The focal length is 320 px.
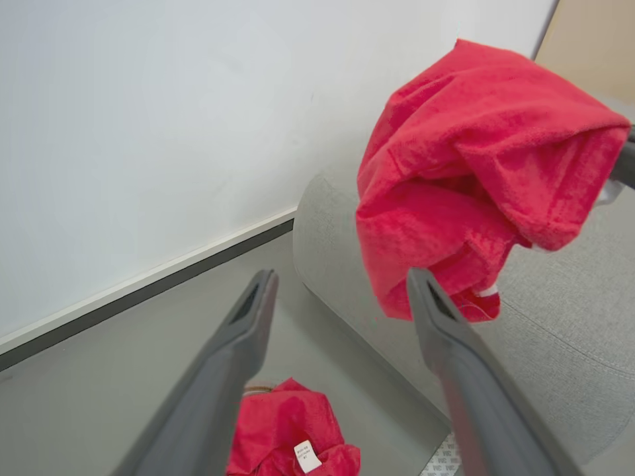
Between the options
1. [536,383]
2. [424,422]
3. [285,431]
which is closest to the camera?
[536,383]

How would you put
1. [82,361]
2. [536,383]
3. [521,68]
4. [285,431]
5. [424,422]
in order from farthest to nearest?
[82,361]
[424,422]
[285,431]
[536,383]
[521,68]

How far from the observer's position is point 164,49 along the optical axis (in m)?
0.519

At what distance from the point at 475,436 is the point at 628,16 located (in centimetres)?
144.9

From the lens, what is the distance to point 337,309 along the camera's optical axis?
0.548 meters

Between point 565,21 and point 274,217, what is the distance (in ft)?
3.988

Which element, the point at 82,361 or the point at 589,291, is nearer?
the point at 589,291

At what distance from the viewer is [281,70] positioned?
0.674 metres

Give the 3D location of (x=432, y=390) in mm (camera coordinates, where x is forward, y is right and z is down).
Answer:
(445, 167, 220)

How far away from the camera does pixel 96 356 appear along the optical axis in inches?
25.09

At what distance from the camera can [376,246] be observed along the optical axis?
0.190 m

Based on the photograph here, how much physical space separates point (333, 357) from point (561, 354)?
423 millimetres

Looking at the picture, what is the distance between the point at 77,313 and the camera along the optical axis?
630mm

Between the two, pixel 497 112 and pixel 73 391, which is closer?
pixel 497 112

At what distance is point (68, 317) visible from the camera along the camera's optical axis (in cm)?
62.2

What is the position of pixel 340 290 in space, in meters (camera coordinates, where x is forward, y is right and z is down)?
(0.522, 0.039, 0.086)

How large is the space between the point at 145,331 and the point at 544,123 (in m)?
0.757

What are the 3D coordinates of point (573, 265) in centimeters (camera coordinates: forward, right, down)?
(37.3, 31.5, 3.3)

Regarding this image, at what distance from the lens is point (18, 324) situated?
0.574 metres

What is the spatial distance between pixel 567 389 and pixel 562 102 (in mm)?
322

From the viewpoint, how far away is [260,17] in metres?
0.591

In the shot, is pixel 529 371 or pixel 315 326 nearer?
pixel 529 371

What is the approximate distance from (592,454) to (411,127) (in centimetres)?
42.1
